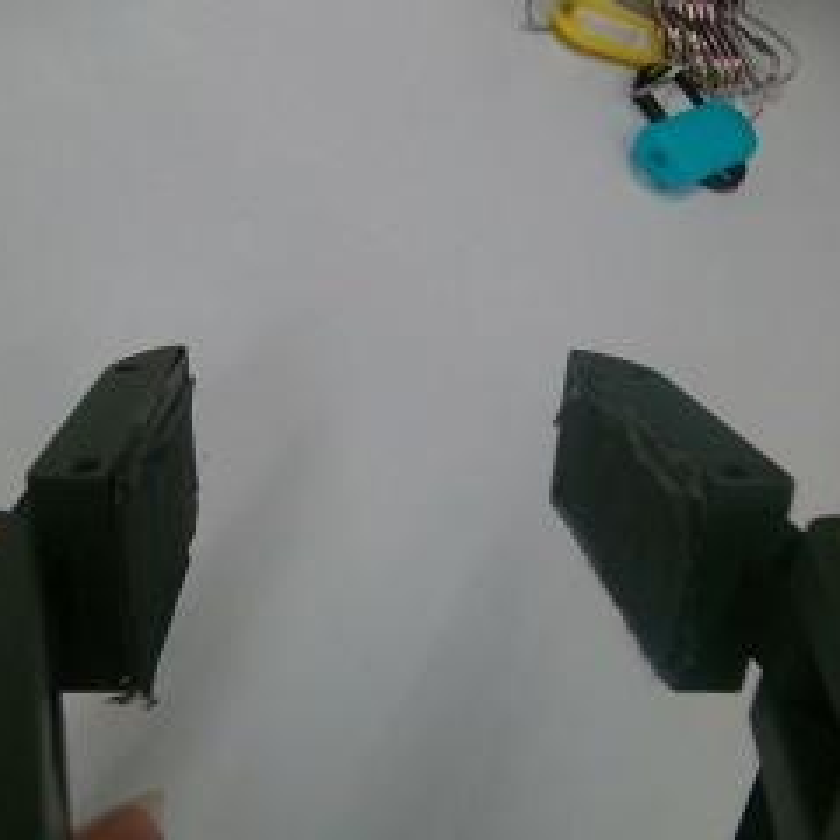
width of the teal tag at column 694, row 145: 21 millimeters.
